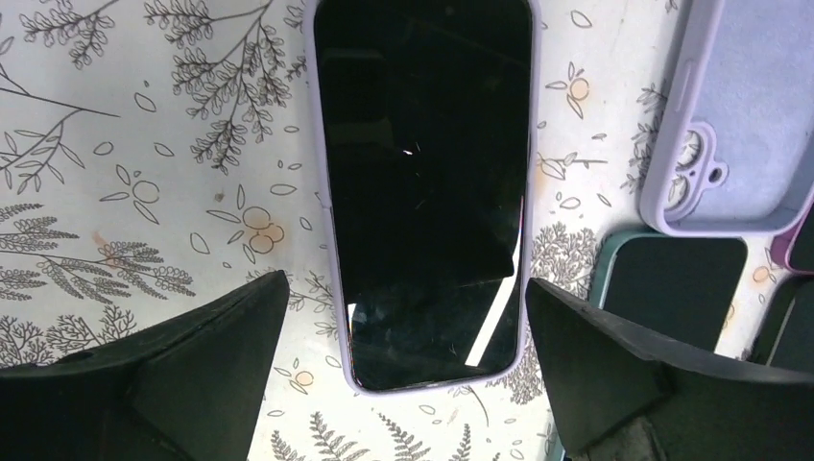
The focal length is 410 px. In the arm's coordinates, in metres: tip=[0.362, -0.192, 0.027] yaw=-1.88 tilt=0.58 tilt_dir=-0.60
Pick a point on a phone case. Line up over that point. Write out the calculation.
Phone case: at (741, 91)
Where the gripper would land: (401, 282)
Gap right in the image ~ 0.139 m
Gap up in the image ~ 0.068 m
Image right, in the arm's axes = (cos(yaw), sin(yaw)) = (cos(-1.88), sin(-1.88)) = (-0.304, -0.953)
Image up, in the arm's axes = (-sin(yaw), cos(yaw)) = (0.953, -0.304)
Move = gap right * image right + gap up * image up = 0.139 * (-0.304, -0.953) + 0.068 * (0.953, -0.304) = (0.023, -0.153) m
New position = tip + move = (0.362, -0.192) + (0.023, -0.153) = (0.385, -0.345) m
Distance to move = sqrt(0.023**2 + (-0.153)**2) = 0.155 m
Lined up already (within 0.02 m)? 0.155 >= 0.02, so no
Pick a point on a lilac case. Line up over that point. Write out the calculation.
Lilac case: at (318, 106)
Where the gripper would land: (401, 282)
Gap right in the image ~ -0.026 m
Gap up in the image ~ 0.062 m
Image right, in the arm's axes = (cos(yaw), sin(yaw)) = (cos(-1.88), sin(-1.88)) = (-0.304, -0.953)
Image up, in the arm's axes = (-sin(yaw), cos(yaw)) = (0.953, -0.304)
Move = gap right * image right + gap up * image up = -0.026 * (-0.304, -0.953) + 0.062 * (0.953, -0.304) = (0.067, 0.006) m
New position = tip + move = (0.362, -0.192) + (0.067, 0.006) = (0.429, -0.186) m
Distance to move = sqrt(0.067**2 + 0.006**2) = 0.067 m
Lined up already (within 0.02 m)? 0.067 >= 0.02, so no
